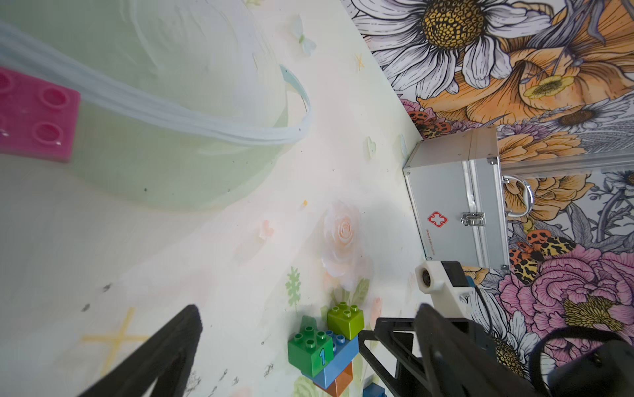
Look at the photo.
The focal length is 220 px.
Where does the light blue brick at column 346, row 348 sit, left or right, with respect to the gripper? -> For the light blue brick at column 346, row 348, it's right.
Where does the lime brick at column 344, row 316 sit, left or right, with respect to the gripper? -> For the lime brick at column 344, row 316, it's right.
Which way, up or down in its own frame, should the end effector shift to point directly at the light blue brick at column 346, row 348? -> It's down in the gripper's frame.
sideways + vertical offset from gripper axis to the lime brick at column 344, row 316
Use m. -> Shift 0.039 m to the right and 0.146 m down.
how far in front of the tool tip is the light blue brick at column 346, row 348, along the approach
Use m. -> I'd say 0.081 m.
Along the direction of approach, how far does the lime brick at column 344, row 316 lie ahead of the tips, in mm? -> Estimated 105 mm.
